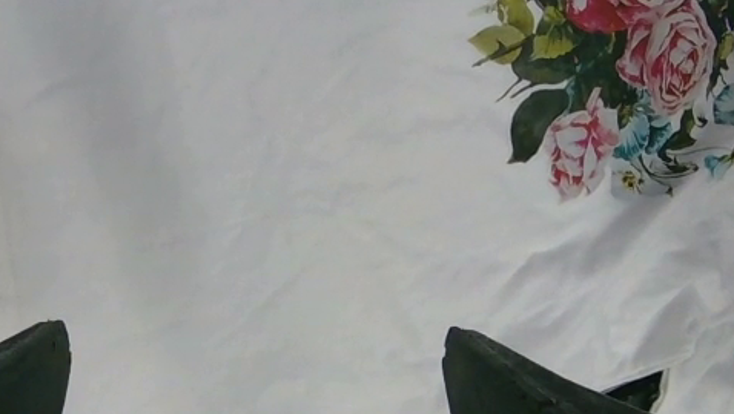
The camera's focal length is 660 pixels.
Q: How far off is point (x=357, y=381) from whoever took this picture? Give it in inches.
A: 13.2 inches.
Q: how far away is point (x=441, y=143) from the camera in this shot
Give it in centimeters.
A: 33.4 centimeters.
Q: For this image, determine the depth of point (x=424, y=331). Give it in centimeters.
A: 35.1 centimeters.
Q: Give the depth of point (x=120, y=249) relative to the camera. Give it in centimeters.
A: 26.5 centimeters.
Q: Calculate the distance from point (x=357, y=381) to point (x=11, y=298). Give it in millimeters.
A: 171 millimeters.
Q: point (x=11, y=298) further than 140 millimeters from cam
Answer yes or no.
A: Yes.
